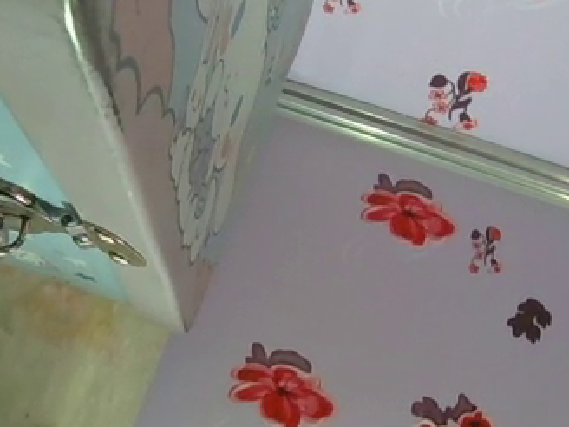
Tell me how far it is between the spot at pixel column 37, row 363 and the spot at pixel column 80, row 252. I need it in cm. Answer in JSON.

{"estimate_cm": 18.4}

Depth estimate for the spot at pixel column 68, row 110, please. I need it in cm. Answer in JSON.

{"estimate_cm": 7.5}

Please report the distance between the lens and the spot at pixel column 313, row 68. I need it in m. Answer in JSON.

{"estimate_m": 0.865}

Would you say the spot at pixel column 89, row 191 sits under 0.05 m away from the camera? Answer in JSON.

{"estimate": false}

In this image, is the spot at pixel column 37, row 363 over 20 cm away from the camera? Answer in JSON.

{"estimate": true}

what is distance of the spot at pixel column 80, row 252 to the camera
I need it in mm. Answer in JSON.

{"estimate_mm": 147}

